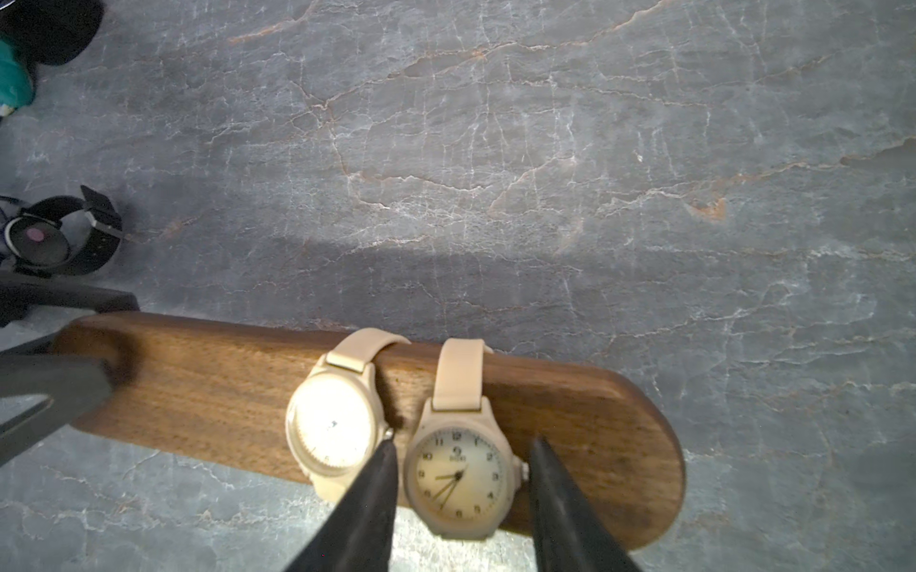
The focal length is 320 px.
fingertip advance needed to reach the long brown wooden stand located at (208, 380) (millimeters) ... 28
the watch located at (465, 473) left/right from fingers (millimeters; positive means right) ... +1
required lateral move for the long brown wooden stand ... left
